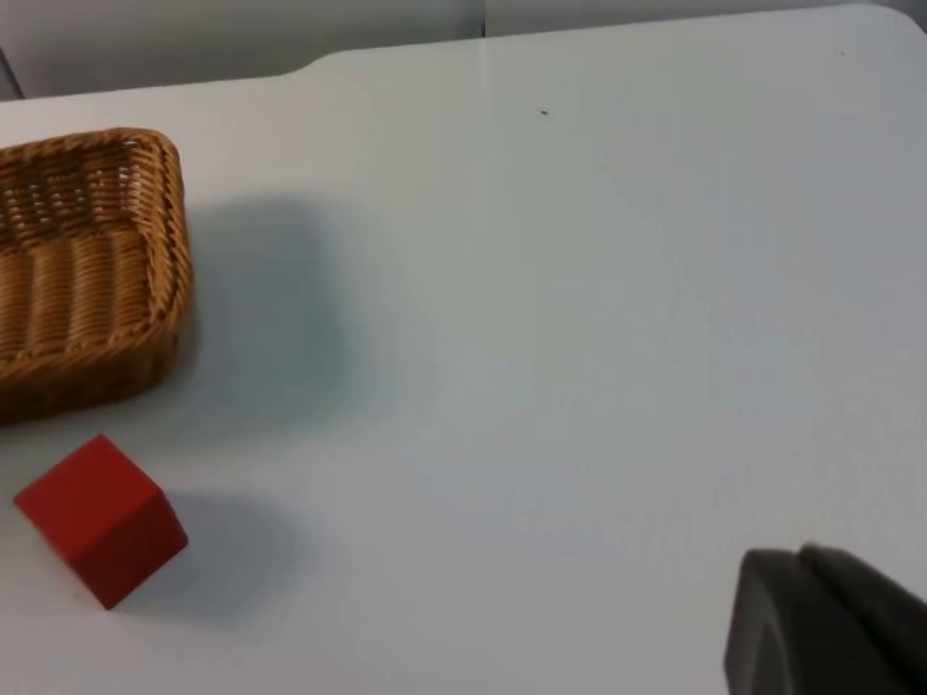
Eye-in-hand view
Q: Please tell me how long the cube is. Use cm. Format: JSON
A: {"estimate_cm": 6.8}
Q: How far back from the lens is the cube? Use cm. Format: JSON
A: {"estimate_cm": 39.3}
